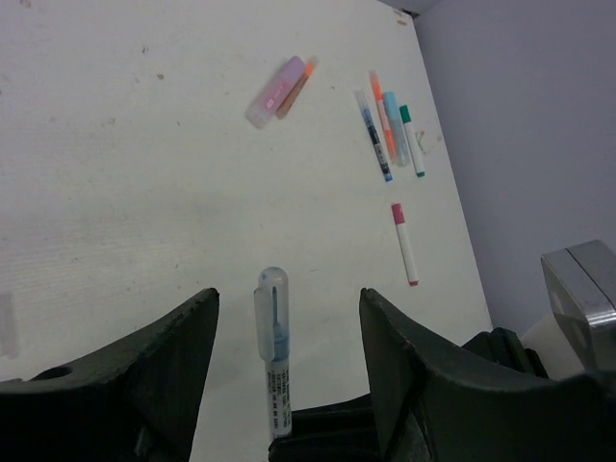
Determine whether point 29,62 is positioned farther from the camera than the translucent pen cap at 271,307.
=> Yes
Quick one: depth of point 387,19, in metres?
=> 0.660 m
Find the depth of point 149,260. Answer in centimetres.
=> 31.6 cm
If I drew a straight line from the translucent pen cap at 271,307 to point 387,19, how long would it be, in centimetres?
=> 67.0 cm
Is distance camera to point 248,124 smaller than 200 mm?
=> No
